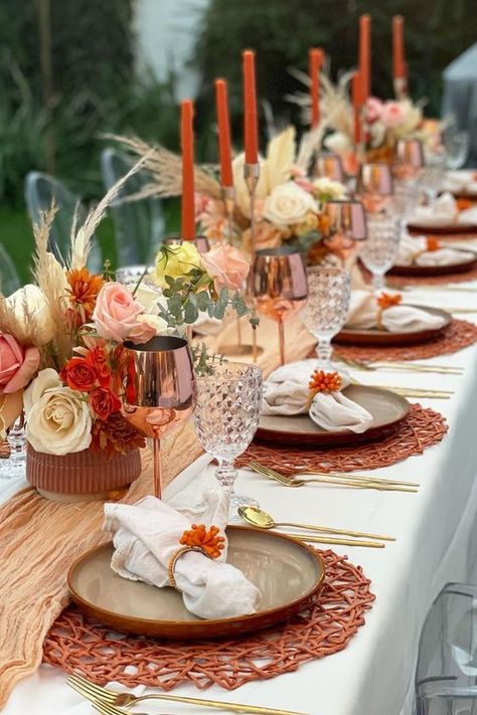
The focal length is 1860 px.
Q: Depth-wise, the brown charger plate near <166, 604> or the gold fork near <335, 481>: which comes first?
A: The brown charger plate
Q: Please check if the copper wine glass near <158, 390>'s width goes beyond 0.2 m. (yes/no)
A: No
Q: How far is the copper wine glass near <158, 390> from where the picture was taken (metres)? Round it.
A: Roughly 2.2 m
